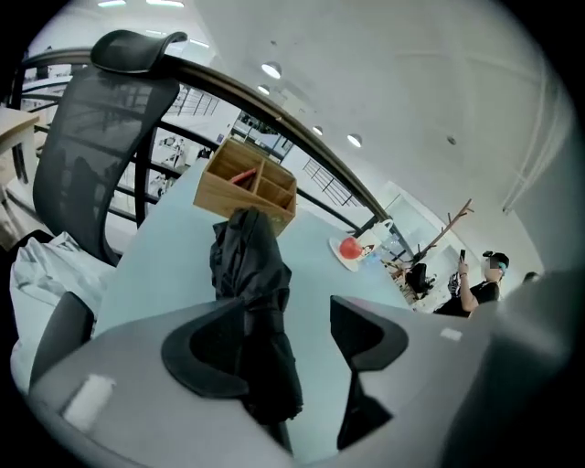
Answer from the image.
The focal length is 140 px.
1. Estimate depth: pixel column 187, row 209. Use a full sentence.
The range from the camera to pixel column 187, row 209 is 0.227 metres.
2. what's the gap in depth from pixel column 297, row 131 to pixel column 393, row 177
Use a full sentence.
In this image, pixel column 393, row 177 is behind pixel column 297, row 131 by roughly 3.449 metres.
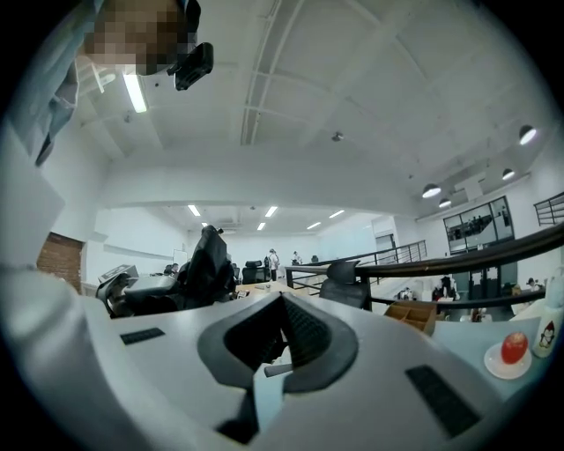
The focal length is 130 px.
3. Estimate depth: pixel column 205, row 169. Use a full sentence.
The range from the camera to pixel column 205, row 169 is 2.016 metres.
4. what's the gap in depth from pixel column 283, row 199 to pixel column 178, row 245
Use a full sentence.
In this image, pixel column 178, row 245 is behind pixel column 283, row 199 by roughly 2.509 metres.
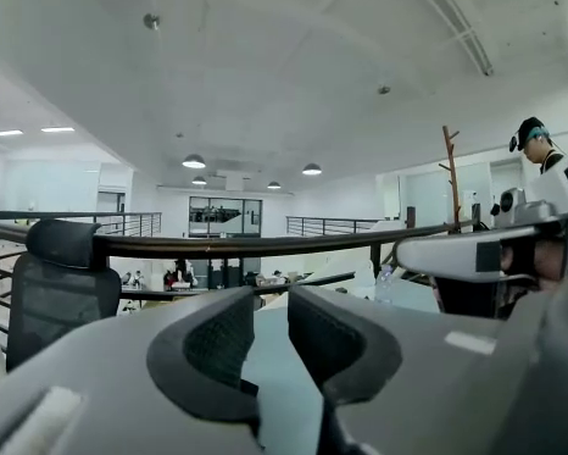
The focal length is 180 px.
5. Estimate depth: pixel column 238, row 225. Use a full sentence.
The range from the camera to pixel column 238, row 225 is 6.835 metres.
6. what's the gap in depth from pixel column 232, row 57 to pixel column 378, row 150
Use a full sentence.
In this image, pixel column 378, row 150 is behind pixel column 232, row 57 by roughly 1.883 metres.
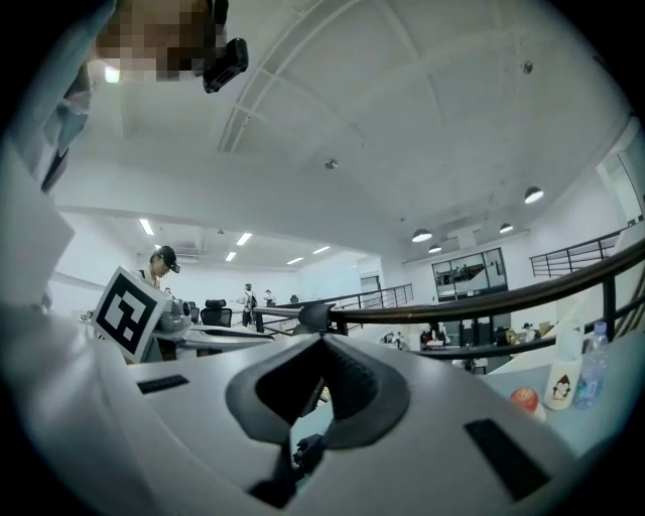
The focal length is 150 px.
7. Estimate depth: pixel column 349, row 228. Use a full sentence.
The range from the camera to pixel column 349, row 228 is 3.635 metres.
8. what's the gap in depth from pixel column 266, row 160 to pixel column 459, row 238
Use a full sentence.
In this image, pixel column 459, row 238 is behind pixel column 266, row 160 by roughly 2.308 metres.
